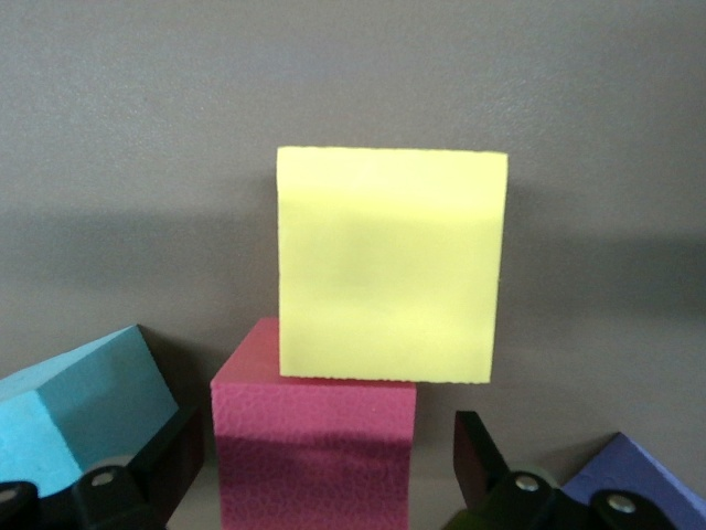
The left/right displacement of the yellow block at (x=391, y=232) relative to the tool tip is 1.9 cm right.
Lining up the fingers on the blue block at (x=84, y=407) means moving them 7.9 cm left and 1.9 cm up.
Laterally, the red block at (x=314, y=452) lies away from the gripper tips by 0.2 cm left.
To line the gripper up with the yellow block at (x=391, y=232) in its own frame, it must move 7.6 cm up.
